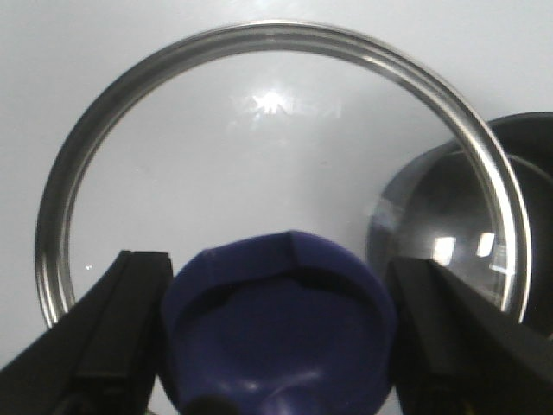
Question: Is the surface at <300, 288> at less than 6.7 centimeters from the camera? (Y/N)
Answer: N

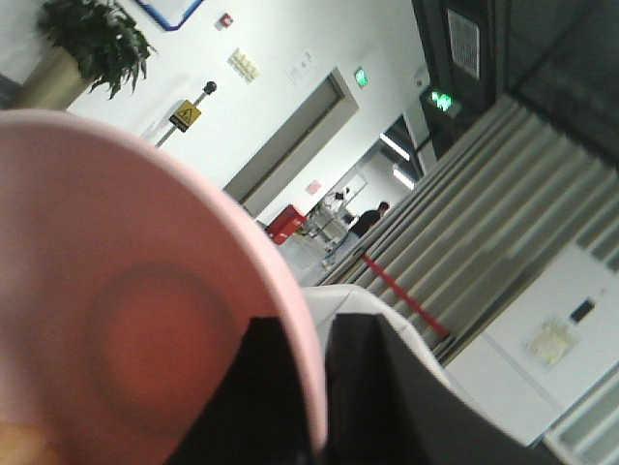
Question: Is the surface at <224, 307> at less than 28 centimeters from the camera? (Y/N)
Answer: Y

